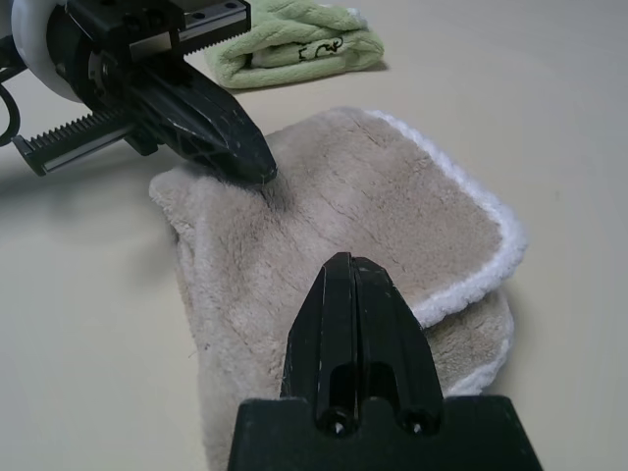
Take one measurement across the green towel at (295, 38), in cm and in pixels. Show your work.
True span ≈ 16.1 cm
Edges: (209, 49), (368, 29)
Span in the image = √((368 - 209)² + (49 - 29)²) = 160 px
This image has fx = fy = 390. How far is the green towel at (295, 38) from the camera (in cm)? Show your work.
Distance = focal length × true span / span in the image = 390 × 16.1 / 160 = 39.2 cm
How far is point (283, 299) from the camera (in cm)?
13.8
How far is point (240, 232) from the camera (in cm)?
15.5
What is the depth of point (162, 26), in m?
0.169
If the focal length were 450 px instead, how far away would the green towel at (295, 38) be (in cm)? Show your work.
Distance = focal length × true span / span in the image = 450 × 16.1 / 160 = 45.3 cm
